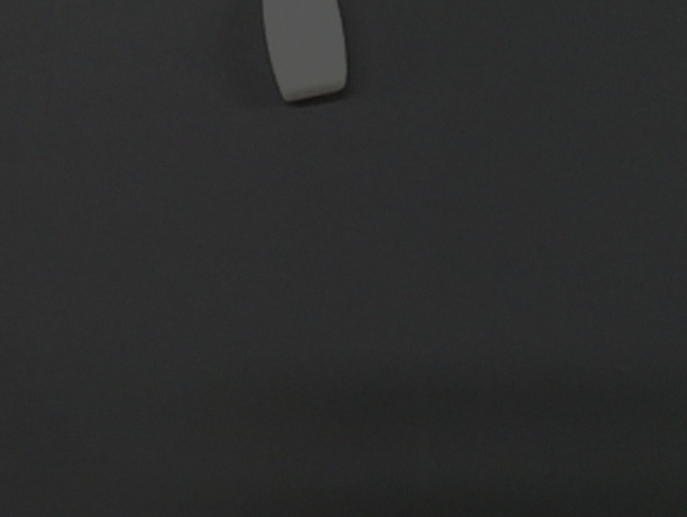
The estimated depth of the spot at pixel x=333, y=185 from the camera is 527 millimeters.
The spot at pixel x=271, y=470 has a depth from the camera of 545 millimeters.
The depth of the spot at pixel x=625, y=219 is 546 millimeters.
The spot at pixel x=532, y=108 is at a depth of 533 millimeters.
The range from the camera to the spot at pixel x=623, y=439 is 564 millimeters.
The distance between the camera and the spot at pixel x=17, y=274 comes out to 513 millimeters.
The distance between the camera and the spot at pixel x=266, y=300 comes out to 531 millimeters.
